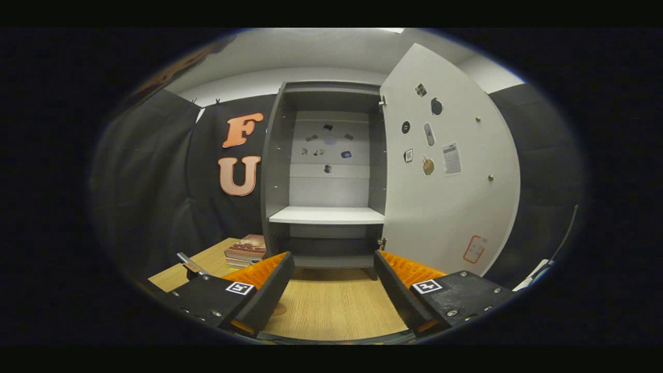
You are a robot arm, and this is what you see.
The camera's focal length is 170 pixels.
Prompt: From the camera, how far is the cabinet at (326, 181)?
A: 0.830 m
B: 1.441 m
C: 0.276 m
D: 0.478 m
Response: A

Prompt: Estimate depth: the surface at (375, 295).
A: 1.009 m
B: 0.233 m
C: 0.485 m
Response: C

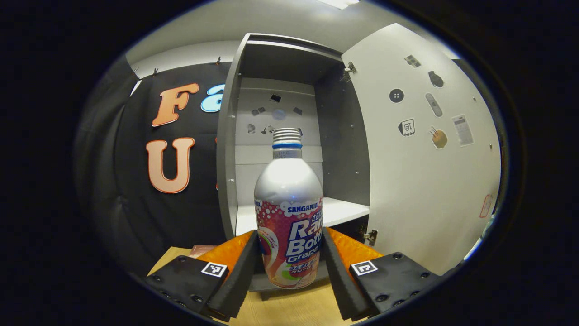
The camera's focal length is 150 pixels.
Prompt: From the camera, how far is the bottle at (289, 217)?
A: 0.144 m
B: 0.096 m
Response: B

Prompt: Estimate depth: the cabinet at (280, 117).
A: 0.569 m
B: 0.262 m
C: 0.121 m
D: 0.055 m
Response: A

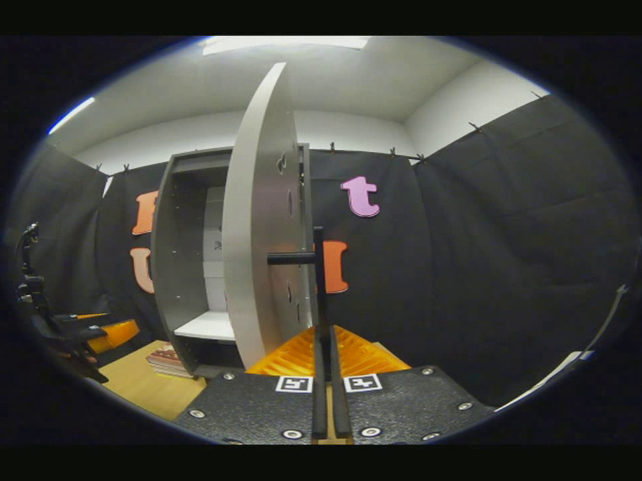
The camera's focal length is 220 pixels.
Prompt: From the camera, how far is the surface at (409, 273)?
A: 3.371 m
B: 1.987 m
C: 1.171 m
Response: C

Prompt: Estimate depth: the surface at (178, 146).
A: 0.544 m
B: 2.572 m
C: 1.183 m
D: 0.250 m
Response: C

